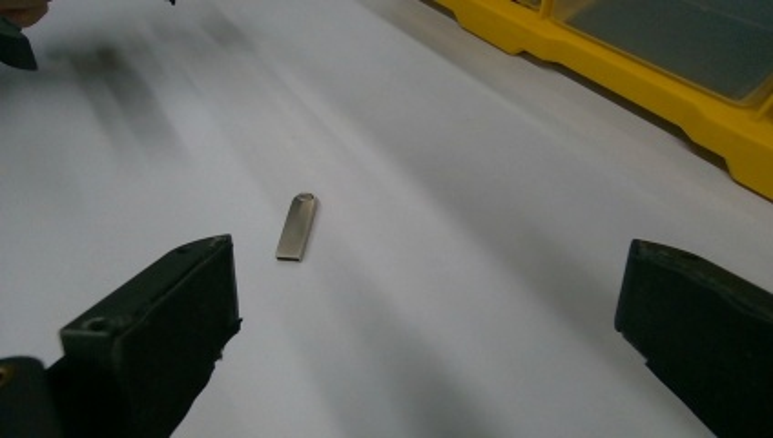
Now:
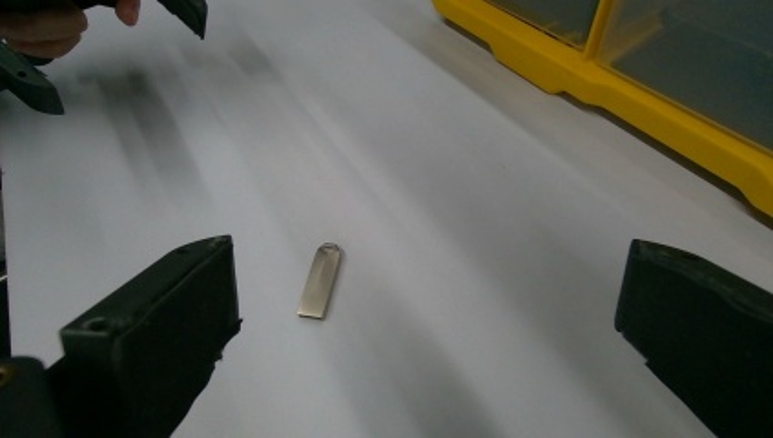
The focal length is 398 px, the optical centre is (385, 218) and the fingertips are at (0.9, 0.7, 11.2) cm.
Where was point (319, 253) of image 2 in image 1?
[295, 202]
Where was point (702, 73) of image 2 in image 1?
[645, 22]
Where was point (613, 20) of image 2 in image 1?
out of view
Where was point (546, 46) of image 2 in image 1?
[504, 8]
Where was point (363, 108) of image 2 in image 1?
[335, 74]
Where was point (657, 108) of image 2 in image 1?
[607, 58]
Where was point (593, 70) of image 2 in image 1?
[549, 27]
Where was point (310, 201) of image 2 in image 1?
[286, 158]
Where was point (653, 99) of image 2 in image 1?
[604, 51]
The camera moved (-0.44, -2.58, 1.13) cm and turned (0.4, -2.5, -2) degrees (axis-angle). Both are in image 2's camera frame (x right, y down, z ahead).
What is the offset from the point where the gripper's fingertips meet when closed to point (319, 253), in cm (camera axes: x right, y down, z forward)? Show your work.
In image 1: (295, 202)
Lens distortion: small
Without the rotation = (295, 202) rotated by (-0.4, 2.5, 2) degrees = (314, 202)
Parallax in y = 202 − 253 = -51 px
Pixels from centre = 202 − 218 = -16 px
Depth = (focal length × move down − pixels from centre × move ahead) ÷ parallax = (398 × (-2.58) − (-16) × 1.13) ÷ (-51) = (-1026.84 − (-18.08)) ÷ (-51) = -1008.76 ÷ (-51) = 19.8 cm
Right of the camera = (x − centre x) × depth ÷ focal length = (319 − 385) × 19.8 ÷ 398 = -3.3 cm
Down from the camera = (y − centre y) × depth ÷ focal length = (253 − 218) × 19.8 ÷ 398 = 1.7 cm
From the fingertips = (right, down, depth) − fingertips = (-3.3, 1.7, 19.8) − (0.9, 0.7, 11.2) = (-4.2, 1.0, 8.6) cm
Between the fingers? no
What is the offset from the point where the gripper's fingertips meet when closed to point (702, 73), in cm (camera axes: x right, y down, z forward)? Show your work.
In image 1: (645, 22)
Lens distortion: small
Without the rotation = (645, 22) rotated by (-0.4, 2.5, 2) degrees = (676, 29)
Parallax in y = 29 − 73 = -44 px
Pixels from centre = 29 − 218 = -189 px
Depth = (focal length × move down − pixels from centre × move ahead) ÷ parallax = (398 × (-2.58) − (-189) × 1.13) ÷ (-44) = (-1026.84 − (-213.57)) ÷ (-44) = -813.27 ÷ (-44) = 18.5 cm
Right of the camera ≈ 14.9 cm
Down from the camera ≈ -6.8 cm
From the fingertips = (right, down, depth) − fingertips = (14.9, -6.8, 18.5) − (0.9, 0.7, 11.2) = (14.0, -7.5, 7.3) cm
Between the fingers? no
